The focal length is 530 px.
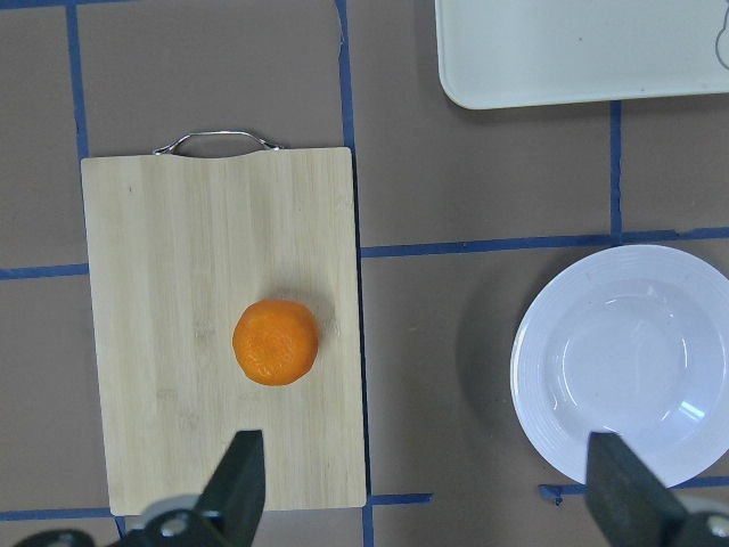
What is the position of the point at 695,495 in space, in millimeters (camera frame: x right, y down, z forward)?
(318, 217, 511)

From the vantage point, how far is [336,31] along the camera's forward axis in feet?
1.537

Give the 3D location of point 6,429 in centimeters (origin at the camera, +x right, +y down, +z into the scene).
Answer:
(-35.0, 15.1, 50.5)

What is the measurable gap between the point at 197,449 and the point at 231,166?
10.46 inches

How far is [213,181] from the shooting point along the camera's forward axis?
472mm

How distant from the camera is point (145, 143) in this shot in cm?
47.8

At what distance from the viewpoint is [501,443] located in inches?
19.84

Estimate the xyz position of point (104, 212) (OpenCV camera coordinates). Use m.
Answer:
(-0.239, -0.054, 0.475)

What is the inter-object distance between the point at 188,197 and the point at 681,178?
448mm

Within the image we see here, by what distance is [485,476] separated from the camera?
507mm

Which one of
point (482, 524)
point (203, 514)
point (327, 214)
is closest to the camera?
point (203, 514)

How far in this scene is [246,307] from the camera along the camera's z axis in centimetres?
48.4

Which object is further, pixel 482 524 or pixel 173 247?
pixel 482 524

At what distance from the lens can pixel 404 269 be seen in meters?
0.489

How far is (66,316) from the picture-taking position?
1.619 feet

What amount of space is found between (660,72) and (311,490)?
49.8 centimetres

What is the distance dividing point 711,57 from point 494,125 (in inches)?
7.89

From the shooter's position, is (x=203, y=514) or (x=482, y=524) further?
(x=482, y=524)

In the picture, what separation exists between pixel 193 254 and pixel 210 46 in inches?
7.36

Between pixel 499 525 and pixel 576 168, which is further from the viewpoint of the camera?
pixel 499 525

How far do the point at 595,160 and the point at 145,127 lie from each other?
0.409m

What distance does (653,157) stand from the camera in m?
0.478

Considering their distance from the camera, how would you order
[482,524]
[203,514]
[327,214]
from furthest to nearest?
[482,524], [327,214], [203,514]
